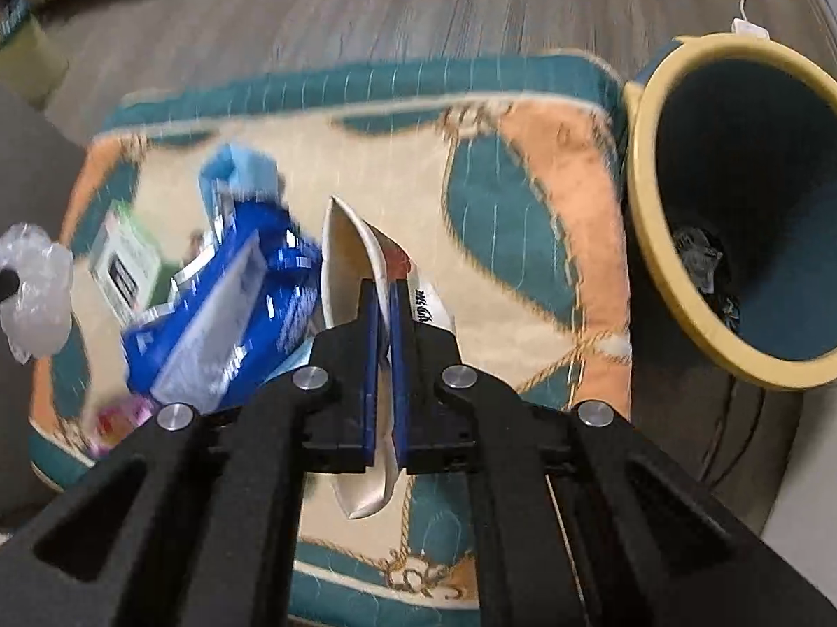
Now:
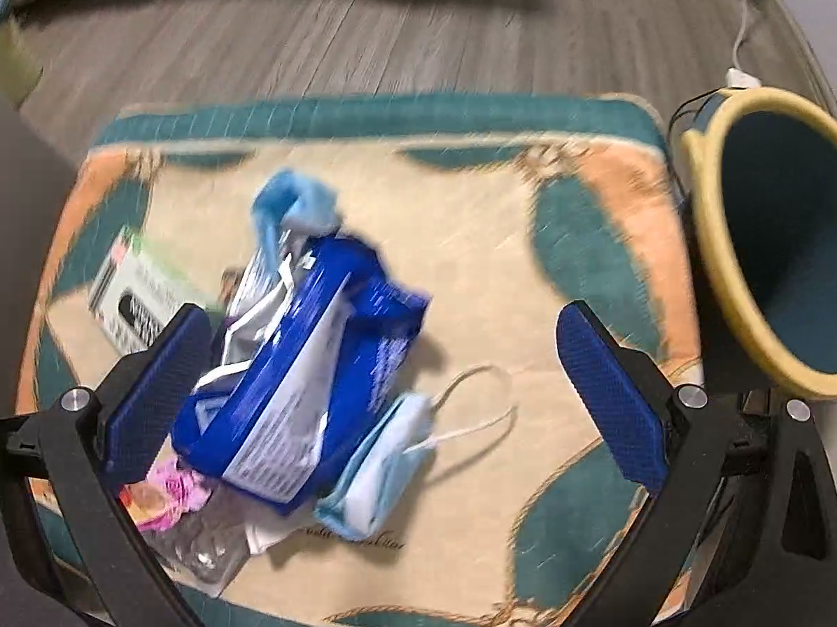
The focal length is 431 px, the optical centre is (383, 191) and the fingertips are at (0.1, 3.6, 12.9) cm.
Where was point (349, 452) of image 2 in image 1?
[256, 383]
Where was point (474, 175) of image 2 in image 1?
[400, 138]
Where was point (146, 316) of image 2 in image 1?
[126, 275]
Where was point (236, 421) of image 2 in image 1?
[161, 350]
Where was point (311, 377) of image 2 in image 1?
[223, 318]
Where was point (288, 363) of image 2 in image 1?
[202, 304]
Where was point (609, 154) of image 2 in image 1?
[535, 111]
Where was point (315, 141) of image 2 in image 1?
[266, 116]
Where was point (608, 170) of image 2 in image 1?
[533, 127]
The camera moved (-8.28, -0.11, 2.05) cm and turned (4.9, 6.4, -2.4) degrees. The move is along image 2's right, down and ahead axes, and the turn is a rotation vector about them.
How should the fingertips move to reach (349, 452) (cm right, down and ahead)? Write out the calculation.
In image 1: (256, 383)
Lens distortion: too large to triangulate
Depth by eye ≈ 17.9 cm
Right of the camera ≈ -1.6 cm
Down from the camera ≈ 12.5 cm
Offset = (right, down, depth) - fingertips = (-1.6, 12.5, 17.9) - (0.1, 3.6, 12.9) = (-1.7, 8.9, 5.0) cm
Is that point where the fingertips would close? no
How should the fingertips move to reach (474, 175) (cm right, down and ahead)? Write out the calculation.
In image 1: (400, 138)
Lens distortion: small
With the camera's turn undone = (400, 138) rotated by (-4.9, -6.4, 2.4) degrees = (353, 175)
Disparity in x = 353 - 474 = -121 px
Pixels from centre = 353 - 383 = -30 px
Depth = (focal length · move right - pixels from centre · move ahead) / disparity = (431 · (-8.28) - (-30) · 2.05) / (-121) = (-3568.68 - (-61.5)) / (-121) = -3507.18 / (-121) = 29.0 cm
Right of the camera = (x - centre x) · depth / focal length = (474 - 383) · 29.0 / 431 = 6.1 cm
Down from the camera = (y - centre y) · depth / focal length = (175 - 191) · 29.0 / 431 = -1.1 cm
Offset = (right, down, depth) - fingertips = (6.1, -1.1, 29.0) - (0.1, 3.6, 12.9) = (6.0, -4.7, 16.1) cm
Is that point where the fingertips would close? no
